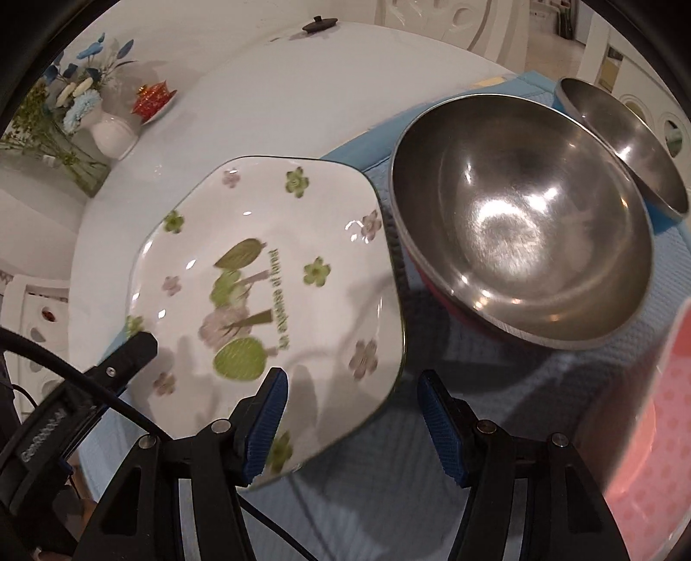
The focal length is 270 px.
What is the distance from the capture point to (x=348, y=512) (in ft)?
0.340

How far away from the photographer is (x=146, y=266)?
140 mm

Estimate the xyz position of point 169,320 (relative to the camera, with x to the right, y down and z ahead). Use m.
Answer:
(-0.119, 0.010, 0.148)

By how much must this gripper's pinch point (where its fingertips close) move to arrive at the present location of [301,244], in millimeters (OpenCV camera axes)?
(-27, -70, 14)

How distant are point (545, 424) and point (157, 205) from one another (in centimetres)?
37.6

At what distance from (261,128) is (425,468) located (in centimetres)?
29.3

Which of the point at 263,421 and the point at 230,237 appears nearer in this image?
the point at 263,421

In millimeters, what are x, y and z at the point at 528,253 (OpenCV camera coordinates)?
(91, -26, 110)

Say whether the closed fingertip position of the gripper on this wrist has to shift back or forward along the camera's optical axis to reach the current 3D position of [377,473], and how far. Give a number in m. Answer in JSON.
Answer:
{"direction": "back", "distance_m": 0.022}

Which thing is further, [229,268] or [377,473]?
[229,268]

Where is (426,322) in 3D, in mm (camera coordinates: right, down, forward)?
(37, 8, 120)

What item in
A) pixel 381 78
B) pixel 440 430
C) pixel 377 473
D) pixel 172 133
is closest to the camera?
pixel 440 430

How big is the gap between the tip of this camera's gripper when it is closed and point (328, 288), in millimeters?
46

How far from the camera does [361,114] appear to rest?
0.177 m

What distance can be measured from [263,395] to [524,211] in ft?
0.503

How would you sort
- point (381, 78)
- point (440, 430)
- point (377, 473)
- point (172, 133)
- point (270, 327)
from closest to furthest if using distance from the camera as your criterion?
point (440, 430) < point (377, 473) < point (270, 327) < point (381, 78) < point (172, 133)

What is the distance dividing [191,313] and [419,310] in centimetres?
13.7

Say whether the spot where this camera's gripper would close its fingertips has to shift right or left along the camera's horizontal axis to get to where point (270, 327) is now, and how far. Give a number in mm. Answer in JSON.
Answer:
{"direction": "left", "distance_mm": 43}

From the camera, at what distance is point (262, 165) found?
140mm

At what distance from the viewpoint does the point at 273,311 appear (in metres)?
0.139

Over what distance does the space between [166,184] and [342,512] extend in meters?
0.345

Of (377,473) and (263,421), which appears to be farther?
(377,473)

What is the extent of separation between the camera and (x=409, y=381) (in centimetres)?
11.5

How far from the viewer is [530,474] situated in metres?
0.048

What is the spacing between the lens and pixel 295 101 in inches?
8.15

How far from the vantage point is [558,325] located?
0.094 m

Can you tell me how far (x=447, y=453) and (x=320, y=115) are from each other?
248 millimetres
